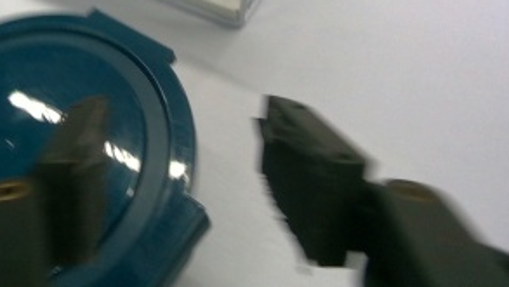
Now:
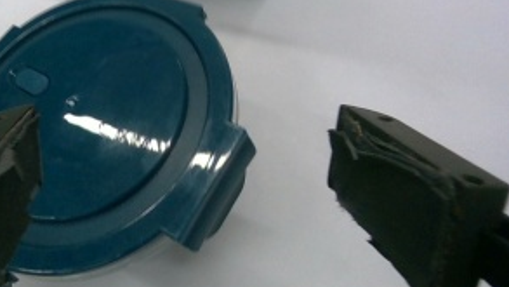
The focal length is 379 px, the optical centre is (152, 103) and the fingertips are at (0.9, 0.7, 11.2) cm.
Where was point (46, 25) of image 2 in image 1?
out of view
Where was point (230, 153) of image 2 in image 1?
[184, 232]
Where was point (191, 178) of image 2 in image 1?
[141, 256]
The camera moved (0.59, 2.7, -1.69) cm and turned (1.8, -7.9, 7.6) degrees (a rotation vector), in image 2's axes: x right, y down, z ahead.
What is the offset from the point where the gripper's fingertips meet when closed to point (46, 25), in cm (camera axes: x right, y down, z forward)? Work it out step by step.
Same point in image 1: out of view, so can't triangulate
Depth ≈ 21.4 cm
Right of the camera = (x - centre x) · depth / focal length = (46 - 152) · 21.4 / 379 = -6.0 cm
Down from the camera = (y - centre y) · depth / focal length = (25 - 103) · 21.4 / 379 = -4.4 cm
From the fingertips = (right, down, depth) - fingertips = (-6.0, -4.4, 21.4) - (0.9, 0.7, 11.2) = (-6.9, -5.1, 10.2) cm
Between the fingers? no
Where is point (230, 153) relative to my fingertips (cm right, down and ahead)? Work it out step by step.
Same point in image 1: (184, 232)
Lens distortion: small
Corrected for the turn = (184, 232) rotated by (-1.8, 7.9, -7.6) degrees = (257, 240)
Parallax in y = 240 - 153 = 87 px
Pixels from centre = 240 - 103 = 137 px
Depth = (focal length · move down - pixels from centre · move ahead) / parallax = (379 · 2.7 - 137 · (-1.69)) / 87 = (1023.3 - (-231.53)) / 87 = 1254.83 / 87 = 14.4 cm
Right of the camera = (x - centre x) · depth / focal length = (230 - 152) · 14.4 / 379 = 3.0 cm
Down from the camera = (y - centre y) · depth / focal length = (153 - 103) · 14.4 / 379 = 1.9 cm
From the fingertips = (right, down, depth) - fingertips = (3.0, 1.9, 14.4) - (0.9, 0.7, 11.2) = (2.1, 1.2, 3.2) cm
Between the fingers? no
